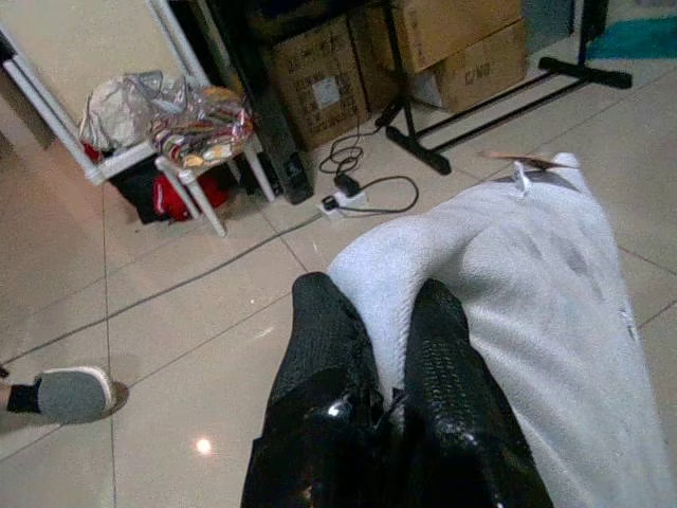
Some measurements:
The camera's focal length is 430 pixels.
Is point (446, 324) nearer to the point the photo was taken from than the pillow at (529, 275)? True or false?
true
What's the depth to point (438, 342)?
around 0.065 metres
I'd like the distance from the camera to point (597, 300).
around 0.138 metres
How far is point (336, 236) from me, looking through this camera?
around 1.138 metres
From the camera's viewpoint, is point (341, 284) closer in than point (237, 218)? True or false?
true
